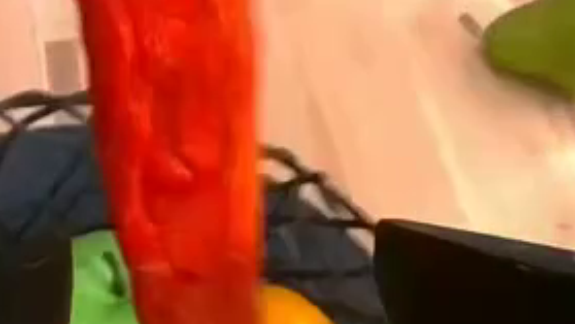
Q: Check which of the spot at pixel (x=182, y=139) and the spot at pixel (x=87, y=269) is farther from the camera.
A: the spot at pixel (x=87, y=269)
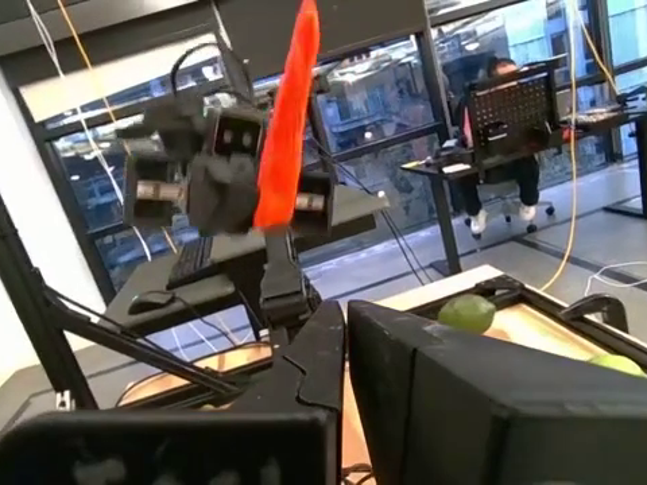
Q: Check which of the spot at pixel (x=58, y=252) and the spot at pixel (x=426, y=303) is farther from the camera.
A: the spot at pixel (x=58, y=252)
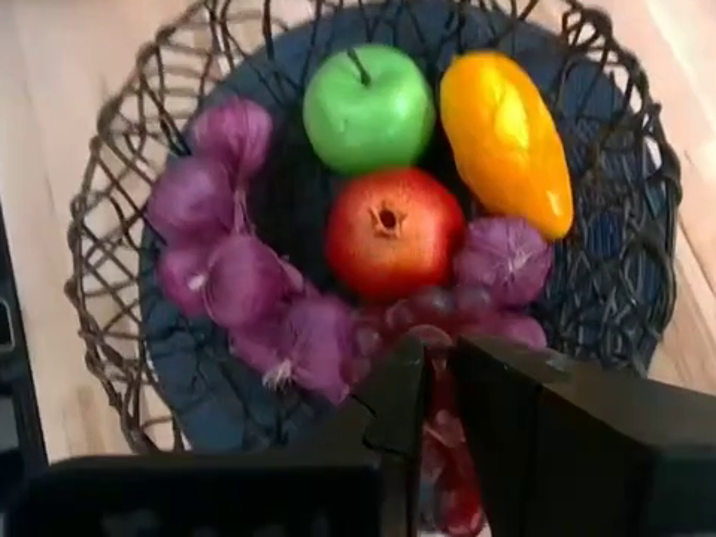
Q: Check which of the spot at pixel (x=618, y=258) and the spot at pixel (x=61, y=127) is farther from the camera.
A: the spot at pixel (x=61, y=127)
